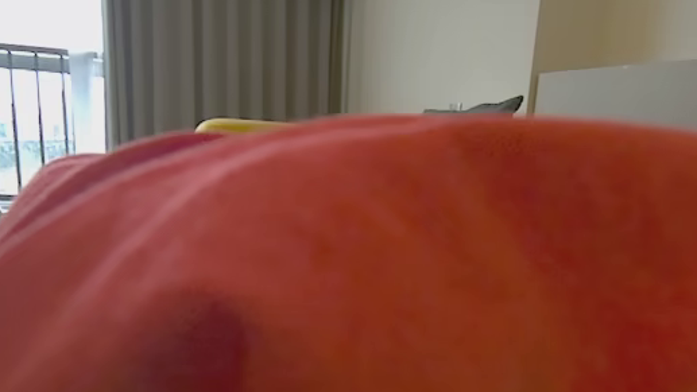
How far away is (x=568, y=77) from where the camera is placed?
6.550 ft

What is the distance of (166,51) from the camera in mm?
3616

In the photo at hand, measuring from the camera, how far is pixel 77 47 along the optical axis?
11.727 feet

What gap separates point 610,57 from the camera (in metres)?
2.333
